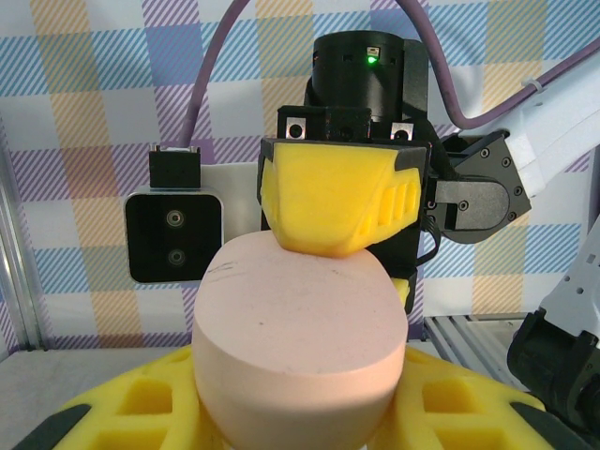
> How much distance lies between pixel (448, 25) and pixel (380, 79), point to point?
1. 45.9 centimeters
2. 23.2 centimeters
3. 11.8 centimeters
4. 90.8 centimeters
1
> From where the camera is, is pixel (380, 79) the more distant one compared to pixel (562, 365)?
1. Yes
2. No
2
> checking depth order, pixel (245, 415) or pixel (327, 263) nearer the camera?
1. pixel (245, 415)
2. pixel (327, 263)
1
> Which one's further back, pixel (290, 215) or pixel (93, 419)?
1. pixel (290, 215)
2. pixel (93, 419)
1
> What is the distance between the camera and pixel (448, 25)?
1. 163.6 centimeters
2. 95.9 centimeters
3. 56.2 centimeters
3
